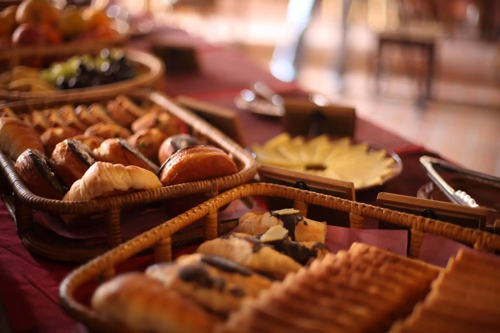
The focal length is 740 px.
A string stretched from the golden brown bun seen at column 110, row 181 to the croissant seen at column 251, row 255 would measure 168 millimeters.
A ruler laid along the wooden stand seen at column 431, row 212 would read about 115 millimeters.
